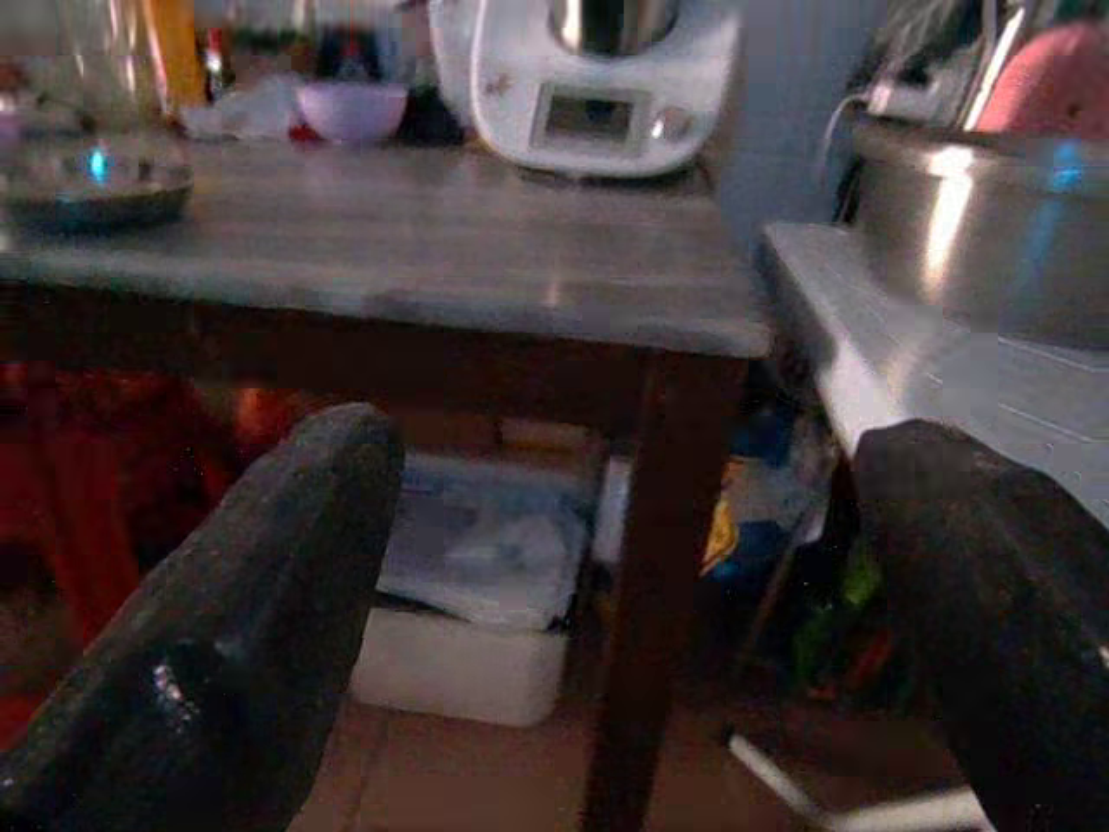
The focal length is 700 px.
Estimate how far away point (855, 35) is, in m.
0.892
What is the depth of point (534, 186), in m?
0.736
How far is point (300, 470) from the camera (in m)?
0.076
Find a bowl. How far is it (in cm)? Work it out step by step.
Position in the image: (349, 113)
Edge pixels: (302, 112), (404, 112)
Size in pixels = 404 − 302 = 102 px
Physical size ≈ 12.6 cm
Distance = focal length × physical size / size in pixels = 700 × 12.6 / 102 = 86.5 cm
